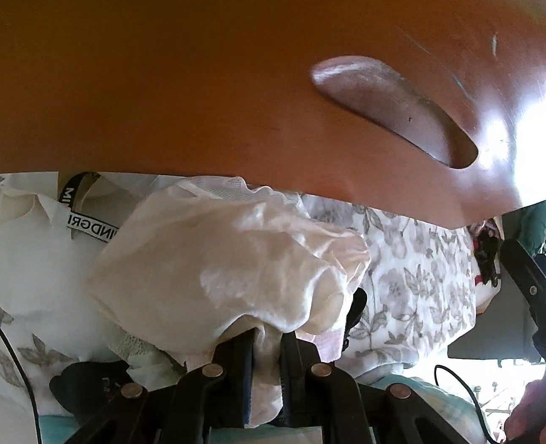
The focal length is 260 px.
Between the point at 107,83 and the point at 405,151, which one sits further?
the point at 405,151

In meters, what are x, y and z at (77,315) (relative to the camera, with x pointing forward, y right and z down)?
(0.115, -0.118, 0.053)

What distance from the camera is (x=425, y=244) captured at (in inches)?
15.70

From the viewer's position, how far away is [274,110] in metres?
0.075

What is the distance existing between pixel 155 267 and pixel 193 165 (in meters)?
0.043

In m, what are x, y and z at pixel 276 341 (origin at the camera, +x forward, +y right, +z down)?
(0.085, 0.002, 0.042)

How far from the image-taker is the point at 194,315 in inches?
3.05

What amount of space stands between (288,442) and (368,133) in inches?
6.22

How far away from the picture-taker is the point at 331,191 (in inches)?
5.24

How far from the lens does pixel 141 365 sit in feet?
0.383

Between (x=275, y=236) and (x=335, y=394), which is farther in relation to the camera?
(x=275, y=236)

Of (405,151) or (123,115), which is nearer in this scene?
(123,115)

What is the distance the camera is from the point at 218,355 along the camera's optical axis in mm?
78

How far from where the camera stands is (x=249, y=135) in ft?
0.283

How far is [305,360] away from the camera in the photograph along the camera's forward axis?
77 mm

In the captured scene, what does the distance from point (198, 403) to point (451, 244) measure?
1.885ft

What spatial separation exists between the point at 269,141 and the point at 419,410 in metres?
0.099

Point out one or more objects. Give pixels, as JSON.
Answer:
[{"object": "black cable", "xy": [11, 344]}]
